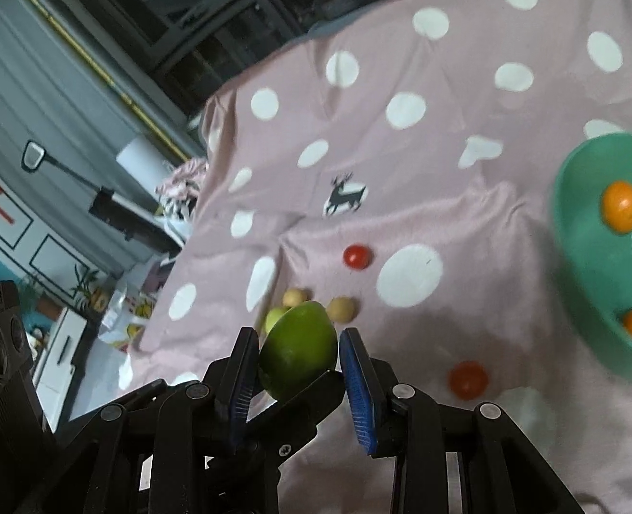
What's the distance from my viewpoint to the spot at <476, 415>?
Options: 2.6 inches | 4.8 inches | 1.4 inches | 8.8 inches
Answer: 2.6 inches
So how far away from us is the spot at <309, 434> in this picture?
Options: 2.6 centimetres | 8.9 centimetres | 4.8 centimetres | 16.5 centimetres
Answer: 8.9 centimetres
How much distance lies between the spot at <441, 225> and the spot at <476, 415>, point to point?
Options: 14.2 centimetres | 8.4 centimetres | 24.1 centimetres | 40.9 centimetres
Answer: 24.1 centimetres
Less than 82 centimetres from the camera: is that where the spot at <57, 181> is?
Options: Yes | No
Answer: No
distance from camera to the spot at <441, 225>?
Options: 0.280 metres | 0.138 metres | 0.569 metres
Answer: 0.280 metres
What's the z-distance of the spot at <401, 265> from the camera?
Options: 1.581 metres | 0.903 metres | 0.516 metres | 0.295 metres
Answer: 0.295 metres
